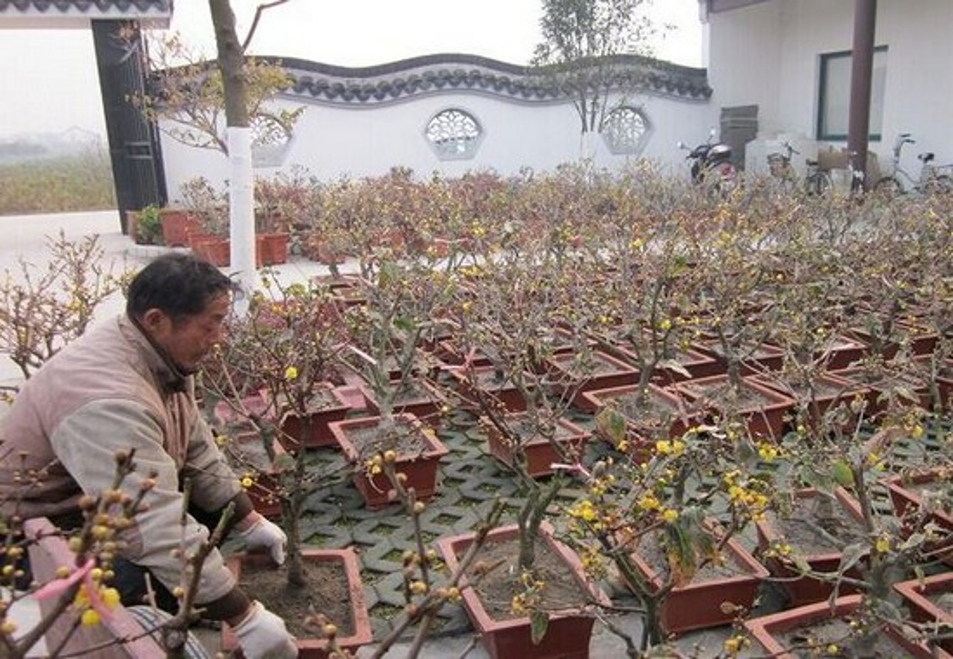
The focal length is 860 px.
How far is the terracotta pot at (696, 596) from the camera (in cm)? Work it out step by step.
Edge pixels: (641, 574), (768, 574)
Physical span ≈ 32.8 cm
Span in the image = 768 - 641 = 127 px
Distance from the camera = focal length · physical span / span in the image = 860 · 32.8 / 127 = 222.1 cm
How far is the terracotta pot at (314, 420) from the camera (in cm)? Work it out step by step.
Edge pixels: (282, 416), (346, 416)
Physical span ≈ 25.7 cm
Span in the image = 346 - 282 = 64 px
Distance from the camera = focal length · physical span / span in the image = 860 · 25.7 / 64 = 345.3 cm
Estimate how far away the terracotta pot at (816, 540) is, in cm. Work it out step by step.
Edge pixels: (809, 488), (809, 604)
Physical span ≈ 31.2 cm
Span in the image = 604 - 488 = 116 px
Distance from the camera = focal length · physical span / span in the image = 860 · 31.2 / 116 = 231.3 cm
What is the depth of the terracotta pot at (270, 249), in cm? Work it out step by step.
Edge pixels: (256, 249), (288, 249)
Physical span ≈ 29.5 cm
Span in the image = 288 - 256 = 32 px
Distance from the camera = focal length · physical span / span in the image = 860 · 29.5 / 32 = 792.8 cm
